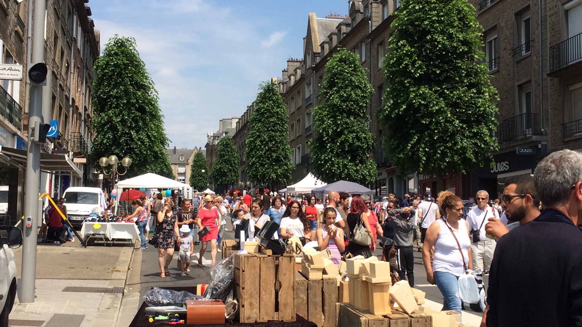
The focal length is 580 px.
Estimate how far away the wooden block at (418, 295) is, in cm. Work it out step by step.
Edge pixels: (413, 287), (420, 304)
True size ≈ 15.4 cm
Apparent size = √((420 − 413)² + (304 − 287)²) = 18 px
Distance = focal length × true size ÷ apparent size = 580 × 15.4 ÷ 18 = 496.2 cm
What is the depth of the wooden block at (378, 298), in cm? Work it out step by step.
Edge pixels: (379, 282), (380, 315)
True size ≈ 24.4 cm
Apparent size = √((380 − 379)² + (315 − 282)²) = 33 px
Distance = focal length × true size ÷ apparent size = 580 × 24.4 ÷ 33 = 428.8 cm
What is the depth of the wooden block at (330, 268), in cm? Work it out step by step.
Edge pixels: (324, 257), (324, 278)
True size ≈ 18.8 cm
Apparent size = 278 − 257 = 21 px
Distance = focal length × true size ÷ apparent size = 580 × 18.8 ÷ 21 = 519.2 cm
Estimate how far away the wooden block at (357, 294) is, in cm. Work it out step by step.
Edge pixels: (358, 278), (359, 310)
True size ≈ 24.6 cm
Apparent size = √((359 − 358)² + (310 − 278)²) = 32 px
Distance = focal length × true size ÷ apparent size = 580 × 24.6 ÷ 32 = 445.9 cm
